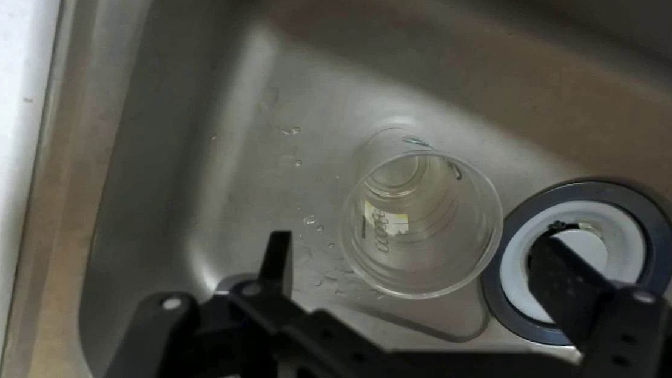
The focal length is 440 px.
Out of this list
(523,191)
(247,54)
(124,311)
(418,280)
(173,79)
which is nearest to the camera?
(173,79)

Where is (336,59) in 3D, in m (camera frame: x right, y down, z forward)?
(0.000, -0.105, 0.365)

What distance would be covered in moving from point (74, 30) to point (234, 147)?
19.6cm

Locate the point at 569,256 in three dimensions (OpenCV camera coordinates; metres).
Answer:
(0.073, 0.021, 0.140)

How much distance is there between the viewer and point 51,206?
22.5 cm

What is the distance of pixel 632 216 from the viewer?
43.2 cm

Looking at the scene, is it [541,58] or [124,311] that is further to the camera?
[541,58]

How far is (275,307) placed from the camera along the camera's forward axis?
4.19 inches

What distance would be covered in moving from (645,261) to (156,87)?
48.1 cm

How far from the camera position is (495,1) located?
0.34 meters

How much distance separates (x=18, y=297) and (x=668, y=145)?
1.607ft

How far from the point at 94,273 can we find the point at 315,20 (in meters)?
0.24

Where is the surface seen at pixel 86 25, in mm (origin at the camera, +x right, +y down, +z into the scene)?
(-109, -72, 196)

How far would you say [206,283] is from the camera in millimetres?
421

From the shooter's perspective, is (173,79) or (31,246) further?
(173,79)

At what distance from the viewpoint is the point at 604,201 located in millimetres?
425

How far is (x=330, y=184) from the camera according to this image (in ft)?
1.32

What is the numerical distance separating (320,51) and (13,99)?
0.22 m

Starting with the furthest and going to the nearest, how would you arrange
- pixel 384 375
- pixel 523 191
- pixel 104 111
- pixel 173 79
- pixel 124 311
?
1. pixel 523 191
2. pixel 124 311
3. pixel 173 79
4. pixel 104 111
5. pixel 384 375

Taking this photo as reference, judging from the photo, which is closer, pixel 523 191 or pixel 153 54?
pixel 153 54

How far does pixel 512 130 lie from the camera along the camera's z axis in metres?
0.39

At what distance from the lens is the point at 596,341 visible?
90mm

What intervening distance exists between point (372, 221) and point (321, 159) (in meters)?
0.07
